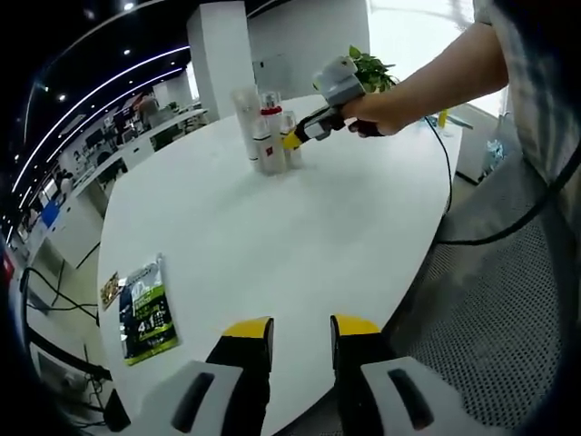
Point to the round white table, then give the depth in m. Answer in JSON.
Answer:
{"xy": [363, 236], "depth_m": 0.248}

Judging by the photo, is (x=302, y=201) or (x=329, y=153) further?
(x=329, y=153)

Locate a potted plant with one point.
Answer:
(370, 67)

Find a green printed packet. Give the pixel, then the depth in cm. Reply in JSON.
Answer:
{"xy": [145, 311], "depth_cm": 18.6}

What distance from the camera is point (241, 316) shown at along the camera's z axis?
0.188 m

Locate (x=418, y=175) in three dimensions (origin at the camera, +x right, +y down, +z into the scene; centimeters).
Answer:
(25.8, -11.7, 34.4)

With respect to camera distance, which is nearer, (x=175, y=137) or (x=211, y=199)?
(x=211, y=199)

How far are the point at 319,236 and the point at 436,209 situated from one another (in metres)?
0.217

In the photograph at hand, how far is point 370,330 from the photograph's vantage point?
8.8 cm

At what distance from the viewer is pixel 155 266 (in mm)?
240

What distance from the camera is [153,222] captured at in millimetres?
323

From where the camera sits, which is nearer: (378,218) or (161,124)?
(378,218)

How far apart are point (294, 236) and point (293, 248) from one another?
2.0 centimetres

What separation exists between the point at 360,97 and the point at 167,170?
0.606 metres

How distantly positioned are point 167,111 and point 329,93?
12.459 ft

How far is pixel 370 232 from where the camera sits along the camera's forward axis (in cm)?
25.2

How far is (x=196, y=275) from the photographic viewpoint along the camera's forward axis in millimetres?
228

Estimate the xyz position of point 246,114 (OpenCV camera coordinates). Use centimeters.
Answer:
(-9.8, -21.3, 29.9)

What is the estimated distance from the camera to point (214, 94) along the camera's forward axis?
1912mm

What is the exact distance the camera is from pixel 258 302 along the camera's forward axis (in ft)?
0.651
